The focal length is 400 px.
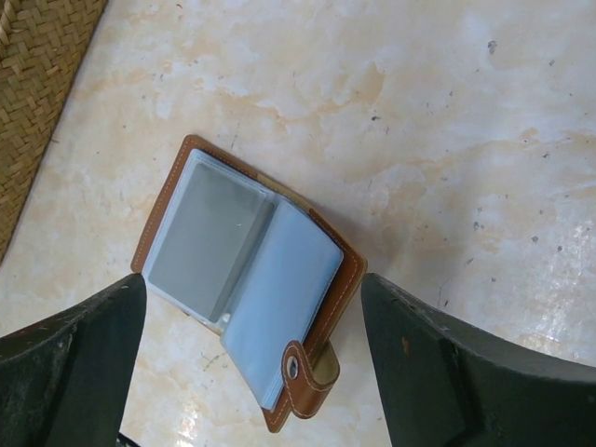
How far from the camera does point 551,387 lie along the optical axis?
5.6 centimetres

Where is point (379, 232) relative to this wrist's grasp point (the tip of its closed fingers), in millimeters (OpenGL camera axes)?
(59, 17, -69)

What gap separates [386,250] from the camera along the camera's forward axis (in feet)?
0.709

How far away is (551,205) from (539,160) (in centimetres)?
2.1

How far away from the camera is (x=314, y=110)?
225mm

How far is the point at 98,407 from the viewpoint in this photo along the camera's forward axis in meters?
0.099

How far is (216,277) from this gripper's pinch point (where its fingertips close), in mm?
100

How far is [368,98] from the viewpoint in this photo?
0.704ft

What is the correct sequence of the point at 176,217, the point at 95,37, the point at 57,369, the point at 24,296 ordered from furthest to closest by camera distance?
the point at 24,296
the point at 95,37
the point at 176,217
the point at 57,369

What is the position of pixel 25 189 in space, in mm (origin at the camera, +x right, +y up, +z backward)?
(-222, 28, -308)

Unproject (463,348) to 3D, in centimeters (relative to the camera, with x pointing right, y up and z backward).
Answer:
(3.3, -2.5, -8.3)

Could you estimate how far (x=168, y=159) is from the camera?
263 mm

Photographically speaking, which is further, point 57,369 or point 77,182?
point 77,182

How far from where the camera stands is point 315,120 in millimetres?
226

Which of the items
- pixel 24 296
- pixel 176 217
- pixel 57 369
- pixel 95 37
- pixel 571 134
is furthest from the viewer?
pixel 24 296

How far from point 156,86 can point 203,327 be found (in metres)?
0.164

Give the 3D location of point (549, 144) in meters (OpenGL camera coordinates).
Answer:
(0.111, 0.035, -0.187)

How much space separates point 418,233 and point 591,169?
76 mm

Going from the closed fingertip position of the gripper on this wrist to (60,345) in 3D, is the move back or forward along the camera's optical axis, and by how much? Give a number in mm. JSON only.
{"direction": "back", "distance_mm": 68}

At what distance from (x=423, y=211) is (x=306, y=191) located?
0.063 metres

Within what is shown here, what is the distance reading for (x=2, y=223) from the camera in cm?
30.8

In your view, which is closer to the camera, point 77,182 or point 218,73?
point 218,73

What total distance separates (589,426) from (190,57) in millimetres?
261

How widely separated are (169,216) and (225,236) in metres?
0.040

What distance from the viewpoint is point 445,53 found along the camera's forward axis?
20.0 centimetres

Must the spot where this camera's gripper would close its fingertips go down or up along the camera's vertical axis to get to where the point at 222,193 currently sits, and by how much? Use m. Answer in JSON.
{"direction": "up", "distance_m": 0.039}

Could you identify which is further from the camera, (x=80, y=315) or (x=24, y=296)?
(x=24, y=296)
